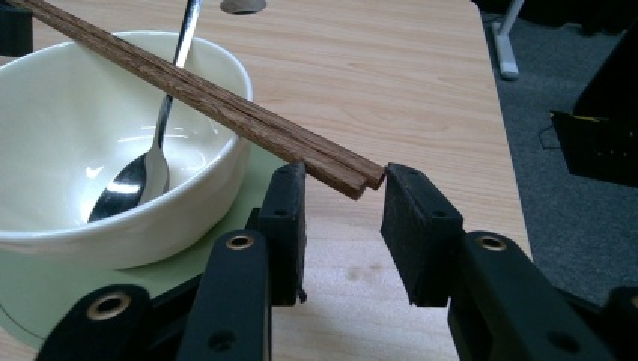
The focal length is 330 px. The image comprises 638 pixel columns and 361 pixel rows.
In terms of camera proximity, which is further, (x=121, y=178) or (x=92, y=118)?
(x=92, y=118)

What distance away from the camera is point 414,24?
327mm

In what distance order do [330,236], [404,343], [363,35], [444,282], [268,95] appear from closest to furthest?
[444,282] < [404,343] < [330,236] < [268,95] < [363,35]

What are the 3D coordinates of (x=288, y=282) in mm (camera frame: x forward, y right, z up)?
(77, -7, -24)

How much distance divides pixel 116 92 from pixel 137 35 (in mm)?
33

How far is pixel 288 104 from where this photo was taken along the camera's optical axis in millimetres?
243

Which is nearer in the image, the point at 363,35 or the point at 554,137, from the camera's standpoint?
the point at 363,35

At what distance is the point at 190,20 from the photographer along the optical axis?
0.533 feet

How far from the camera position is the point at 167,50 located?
16.9 cm

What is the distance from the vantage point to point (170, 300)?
0.213ft

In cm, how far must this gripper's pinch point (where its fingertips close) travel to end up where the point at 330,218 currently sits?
7.0

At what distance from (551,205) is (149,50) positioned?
112.6 centimetres

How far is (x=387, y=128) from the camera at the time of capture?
0.750 ft

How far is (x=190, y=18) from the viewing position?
162 millimetres

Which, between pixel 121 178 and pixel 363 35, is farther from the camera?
pixel 363 35

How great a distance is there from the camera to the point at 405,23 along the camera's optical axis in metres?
0.33

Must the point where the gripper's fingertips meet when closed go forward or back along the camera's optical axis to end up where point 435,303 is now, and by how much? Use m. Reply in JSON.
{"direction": "back", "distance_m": 0.031}

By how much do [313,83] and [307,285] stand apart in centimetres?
16.4

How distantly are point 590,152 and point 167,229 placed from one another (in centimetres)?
136.4

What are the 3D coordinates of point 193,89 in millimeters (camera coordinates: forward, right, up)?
(123, -47, 34)

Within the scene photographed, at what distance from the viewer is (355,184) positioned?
0.09 m

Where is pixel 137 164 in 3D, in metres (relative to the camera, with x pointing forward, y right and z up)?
(0.156, -0.086, 0.007)

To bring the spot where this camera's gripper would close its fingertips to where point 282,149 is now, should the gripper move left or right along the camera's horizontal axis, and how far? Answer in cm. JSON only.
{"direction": "left", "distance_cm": 2.0}

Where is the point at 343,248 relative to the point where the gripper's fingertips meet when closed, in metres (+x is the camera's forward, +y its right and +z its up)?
(0.057, 0.004, -0.029)

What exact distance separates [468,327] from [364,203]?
0.396ft

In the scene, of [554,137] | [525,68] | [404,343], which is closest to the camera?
[404,343]

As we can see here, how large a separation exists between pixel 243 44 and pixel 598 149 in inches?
50.24
